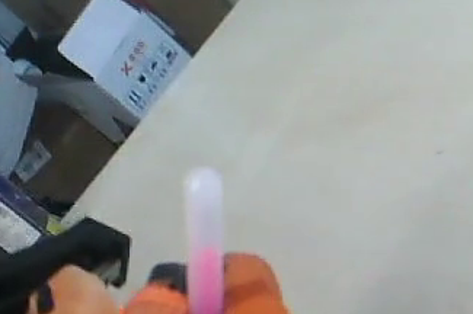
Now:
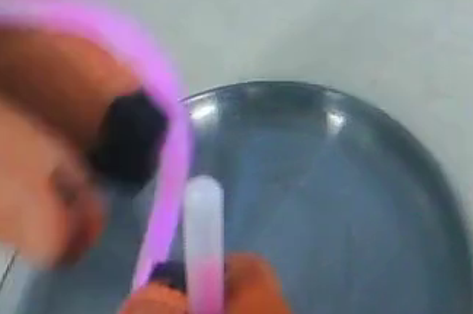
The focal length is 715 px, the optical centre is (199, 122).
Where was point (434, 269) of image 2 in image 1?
out of view
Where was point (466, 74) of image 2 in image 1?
out of view
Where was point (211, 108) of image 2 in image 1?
out of view
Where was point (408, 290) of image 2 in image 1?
out of view
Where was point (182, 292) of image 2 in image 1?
on the gripper
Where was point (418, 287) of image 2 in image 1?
out of view
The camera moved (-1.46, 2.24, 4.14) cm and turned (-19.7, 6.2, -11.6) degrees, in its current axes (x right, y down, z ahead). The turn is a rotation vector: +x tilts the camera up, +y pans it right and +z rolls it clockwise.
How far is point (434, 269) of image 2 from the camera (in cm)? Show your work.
Match in image 1: out of view, so can't triangulate
Depth ~ 30.7 cm
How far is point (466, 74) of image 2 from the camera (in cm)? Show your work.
Match in image 1: out of view, so can't triangulate
Depth ~ 36.7 cm
